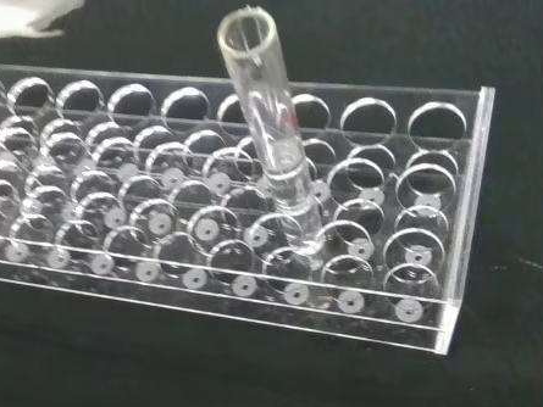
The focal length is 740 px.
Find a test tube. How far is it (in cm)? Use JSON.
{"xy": [272, 135], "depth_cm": 24.2}
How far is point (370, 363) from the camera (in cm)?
31.4
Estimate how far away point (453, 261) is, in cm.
24.9
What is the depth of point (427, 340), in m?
0.311
